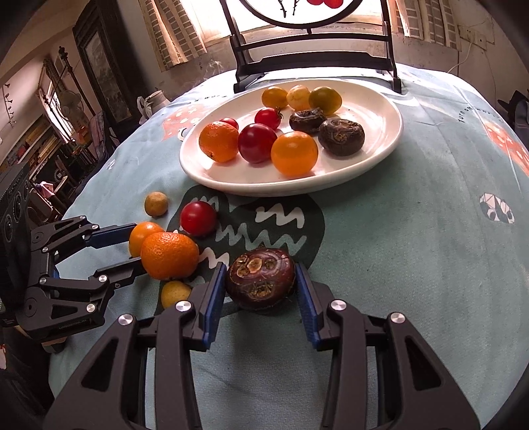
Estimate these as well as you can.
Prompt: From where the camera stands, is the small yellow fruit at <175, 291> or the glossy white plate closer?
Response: the small yellow fruit

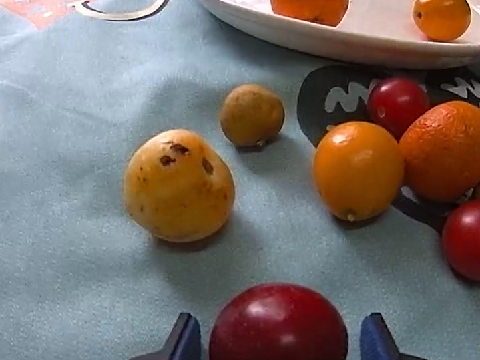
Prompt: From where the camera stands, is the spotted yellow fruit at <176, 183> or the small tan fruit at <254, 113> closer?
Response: the spotted yellow fruit

